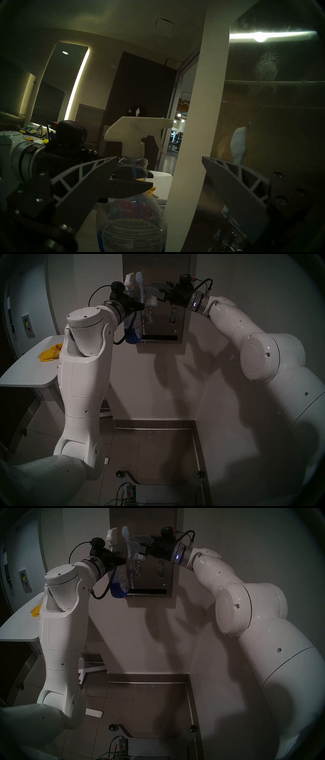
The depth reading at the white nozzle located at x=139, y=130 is 178 mm.
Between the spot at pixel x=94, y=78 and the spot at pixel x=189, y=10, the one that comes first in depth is the spot at pixel x=189, y=10.
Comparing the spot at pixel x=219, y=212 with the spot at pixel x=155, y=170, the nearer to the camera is the spot at pixel x=219, y=212.
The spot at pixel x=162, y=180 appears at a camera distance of 879 mm.
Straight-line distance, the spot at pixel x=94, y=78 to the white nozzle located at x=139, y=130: 2097 mm.
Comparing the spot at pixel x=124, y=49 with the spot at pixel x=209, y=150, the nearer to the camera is the spot at pixel x=209, y=150.
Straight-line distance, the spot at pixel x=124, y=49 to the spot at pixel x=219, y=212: 2352 mm.
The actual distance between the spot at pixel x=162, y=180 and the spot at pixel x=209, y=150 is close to 623 mm.
